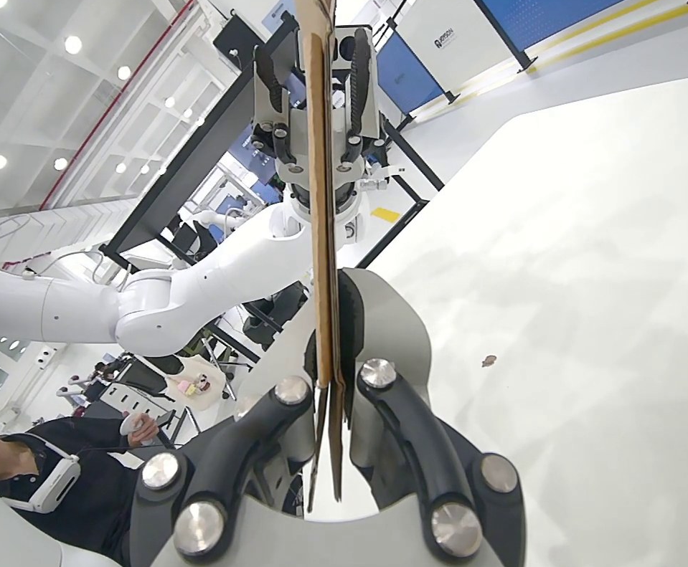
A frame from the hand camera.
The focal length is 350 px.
Ranking the spot at pixel (653, 179) and the carton at pixel (318, 150) by depth, the farther comes out as the spot at pixel (653, 179).
Relative to the camera, the spot at pixel (577, 413) sits at a depth of 22 cm.
The image puts the spot at pixel (490, 437) at a depth of 25 cm.
